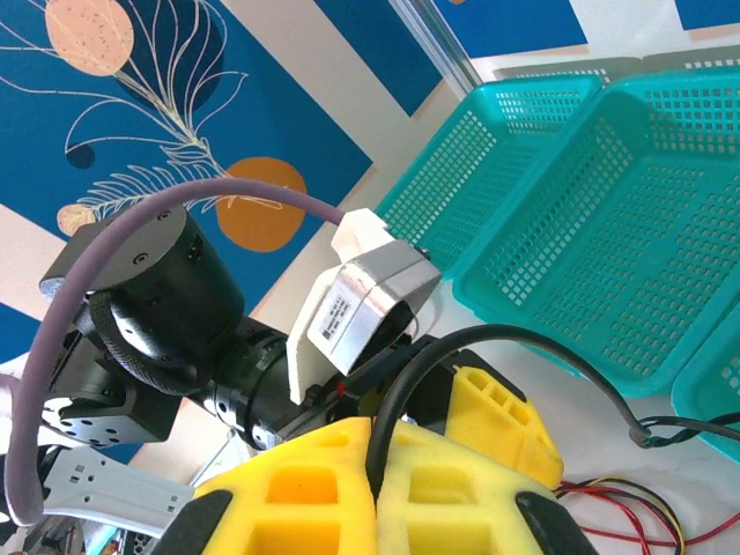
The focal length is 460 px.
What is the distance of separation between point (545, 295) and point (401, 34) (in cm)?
51.8

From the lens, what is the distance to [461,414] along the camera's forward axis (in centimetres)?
21.0

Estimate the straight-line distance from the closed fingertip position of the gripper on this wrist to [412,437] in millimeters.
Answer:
15

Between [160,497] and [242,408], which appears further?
[160,497]

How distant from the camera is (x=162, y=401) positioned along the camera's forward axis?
0.827 feet

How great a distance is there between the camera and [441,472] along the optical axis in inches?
2.86

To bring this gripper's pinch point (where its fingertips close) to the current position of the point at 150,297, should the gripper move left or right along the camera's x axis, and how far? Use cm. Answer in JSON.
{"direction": "left", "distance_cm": 8.9}

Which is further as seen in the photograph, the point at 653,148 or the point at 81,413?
the point at 653,148

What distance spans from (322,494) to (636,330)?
495mm

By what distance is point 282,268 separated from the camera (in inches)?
32.35

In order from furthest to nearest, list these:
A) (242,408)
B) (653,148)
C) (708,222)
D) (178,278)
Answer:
(653,148), (708,222), (242,408), (178,278)

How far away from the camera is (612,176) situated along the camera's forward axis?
583 millimetres

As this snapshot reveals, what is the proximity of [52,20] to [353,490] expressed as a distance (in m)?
0.745

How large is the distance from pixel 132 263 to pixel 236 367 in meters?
0.072

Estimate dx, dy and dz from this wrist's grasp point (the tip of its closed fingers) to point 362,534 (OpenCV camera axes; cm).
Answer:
(-0.2, -0.2, -3.8)

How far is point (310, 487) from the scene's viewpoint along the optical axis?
0.074 meters

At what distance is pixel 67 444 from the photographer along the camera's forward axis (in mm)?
281

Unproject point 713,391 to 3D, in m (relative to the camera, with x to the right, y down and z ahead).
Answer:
(0.253, 0.083, 0.328)

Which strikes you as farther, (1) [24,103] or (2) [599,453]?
(1) [24,103]

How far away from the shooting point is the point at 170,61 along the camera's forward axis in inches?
25.48

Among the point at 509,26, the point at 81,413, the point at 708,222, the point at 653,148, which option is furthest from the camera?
the point at 509,26

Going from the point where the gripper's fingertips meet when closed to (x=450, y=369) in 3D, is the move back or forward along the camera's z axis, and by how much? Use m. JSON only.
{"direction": "forward", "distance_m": 0.119}

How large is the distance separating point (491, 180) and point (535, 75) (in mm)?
178

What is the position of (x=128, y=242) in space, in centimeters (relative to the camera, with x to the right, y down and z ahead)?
(-10.2, -1.5, 19.3)

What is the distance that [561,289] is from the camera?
56.3 cm

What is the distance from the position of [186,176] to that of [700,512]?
0.735 m

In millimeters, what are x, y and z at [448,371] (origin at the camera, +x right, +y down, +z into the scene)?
(38, 44, 213)
